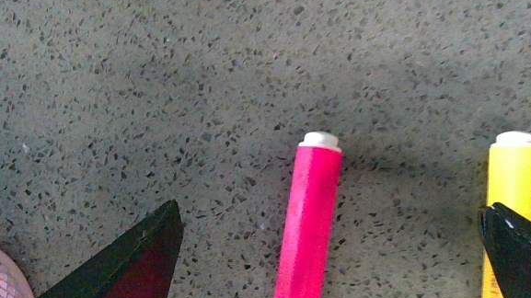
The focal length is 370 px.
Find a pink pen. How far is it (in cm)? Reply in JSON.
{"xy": [317, 162], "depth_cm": 12.0}
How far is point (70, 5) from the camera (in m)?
0.15
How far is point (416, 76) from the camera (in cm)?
13.3
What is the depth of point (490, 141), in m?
0.13
